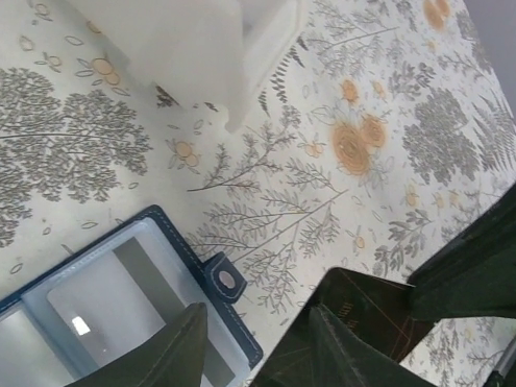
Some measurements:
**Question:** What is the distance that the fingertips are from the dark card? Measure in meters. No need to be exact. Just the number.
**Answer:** 0.04

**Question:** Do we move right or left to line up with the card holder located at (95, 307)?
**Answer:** left

